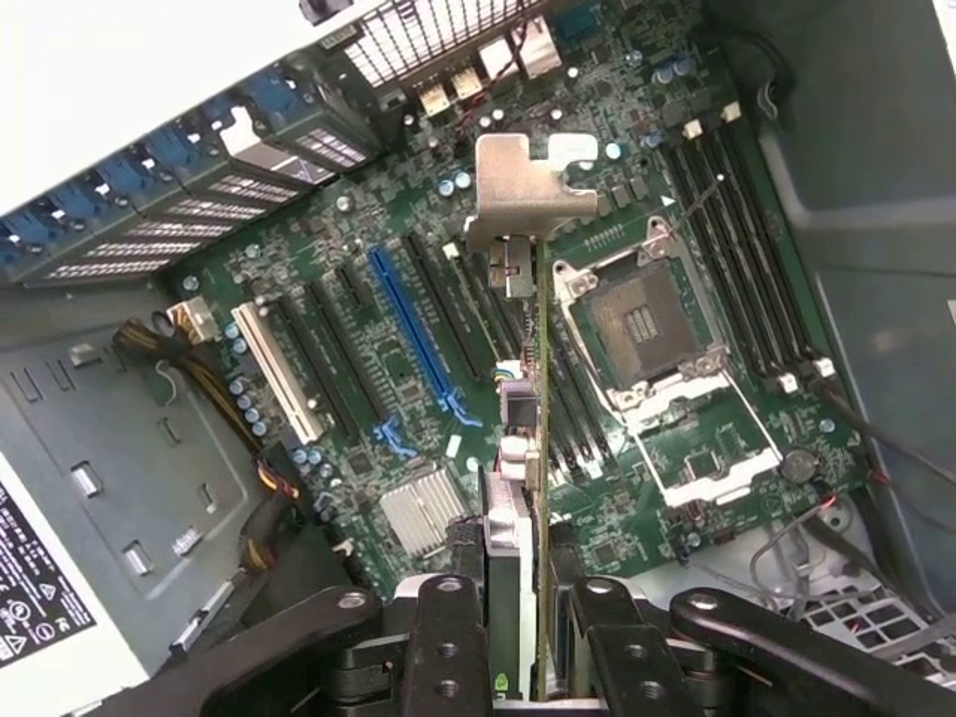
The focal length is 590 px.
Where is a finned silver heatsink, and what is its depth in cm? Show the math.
Position in the image: (423, 508)
Opposite edges: (393, 529), (459, 496)
Size in the image = √((459 - 393)² + (529 - 496)²) = 74 px
True size ≈ 4.3 cm
Depth = focal length × true size / size in the image = 590 × 4.3 / 74 = 34.3 cm
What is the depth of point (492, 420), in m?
0.341
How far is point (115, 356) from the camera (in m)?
0.279
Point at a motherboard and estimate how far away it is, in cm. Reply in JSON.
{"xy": [716, 493], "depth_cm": 29.2}
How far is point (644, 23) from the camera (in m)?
0.299
